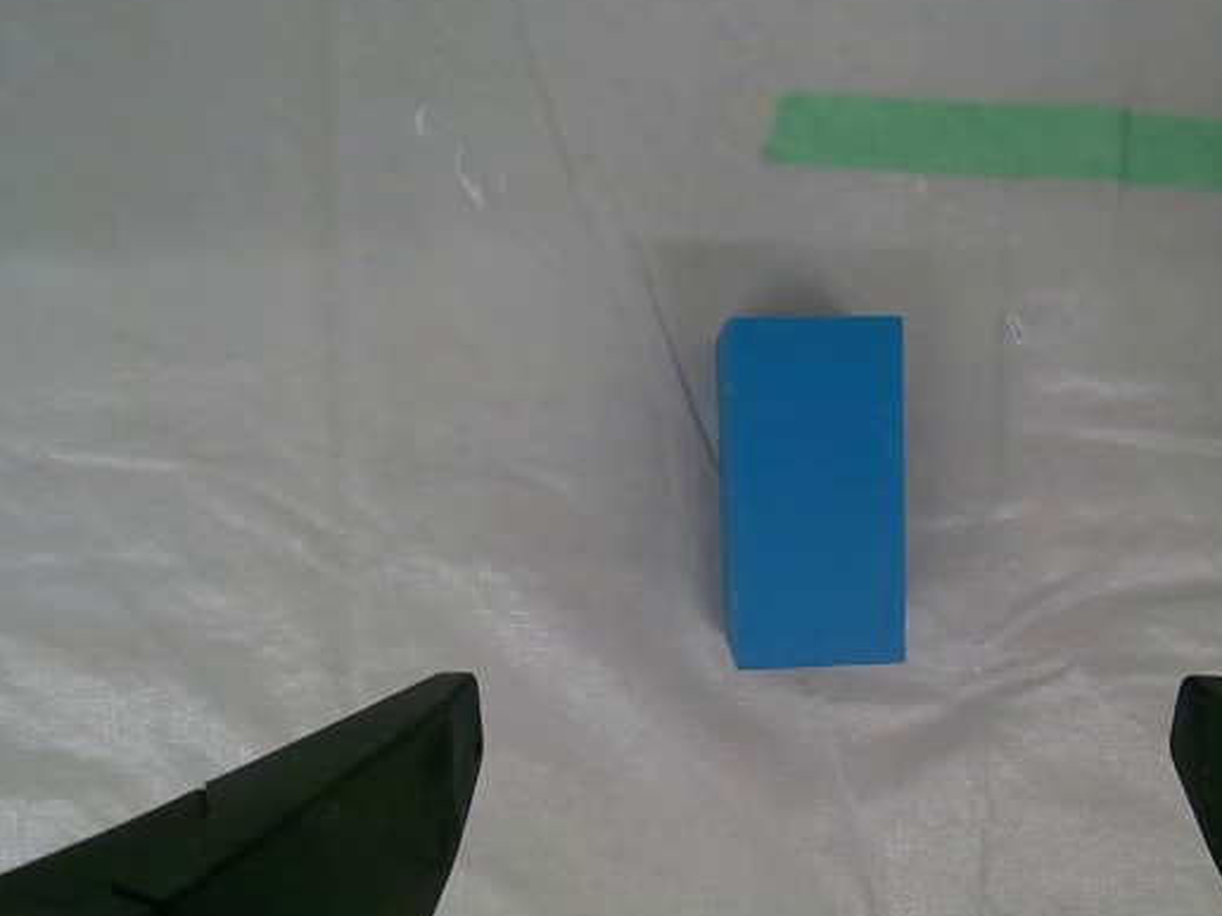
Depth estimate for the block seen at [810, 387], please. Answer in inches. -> 8 inches.
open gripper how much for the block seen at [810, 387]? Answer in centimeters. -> 4 centimeters.
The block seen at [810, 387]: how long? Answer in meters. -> 0.08 meters.
